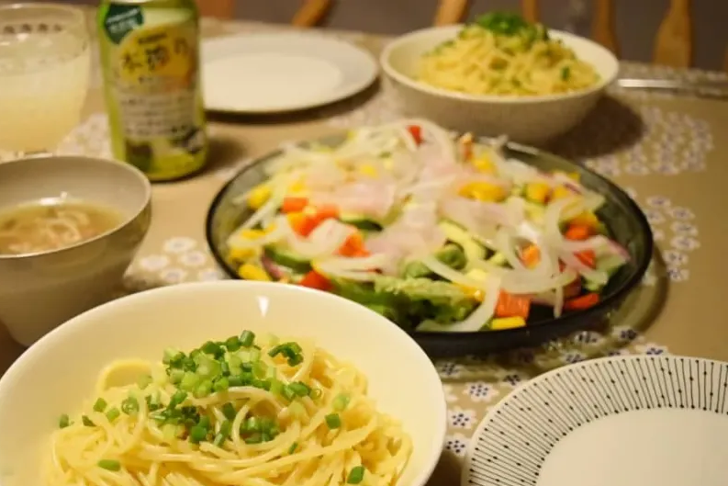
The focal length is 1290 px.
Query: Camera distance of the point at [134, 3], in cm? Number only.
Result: 83.3
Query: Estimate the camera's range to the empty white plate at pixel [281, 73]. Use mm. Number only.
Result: 1090
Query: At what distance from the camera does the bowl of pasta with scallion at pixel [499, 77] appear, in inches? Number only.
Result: 37.2
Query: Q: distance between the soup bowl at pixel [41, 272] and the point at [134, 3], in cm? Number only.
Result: 23.3
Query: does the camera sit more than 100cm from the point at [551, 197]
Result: No.
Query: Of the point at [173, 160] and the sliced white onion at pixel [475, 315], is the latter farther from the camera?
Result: No.
